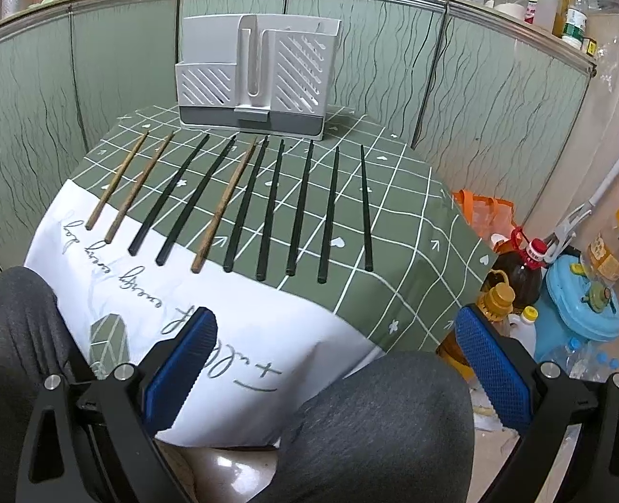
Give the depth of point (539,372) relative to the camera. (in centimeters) 6.0 centimeters
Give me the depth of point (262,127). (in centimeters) 41.1 centimeters
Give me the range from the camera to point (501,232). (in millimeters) 666 millimeters
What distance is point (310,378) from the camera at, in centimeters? 21.8 centimeters
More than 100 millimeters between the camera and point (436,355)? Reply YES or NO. YES
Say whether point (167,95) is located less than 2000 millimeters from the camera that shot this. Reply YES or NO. YES
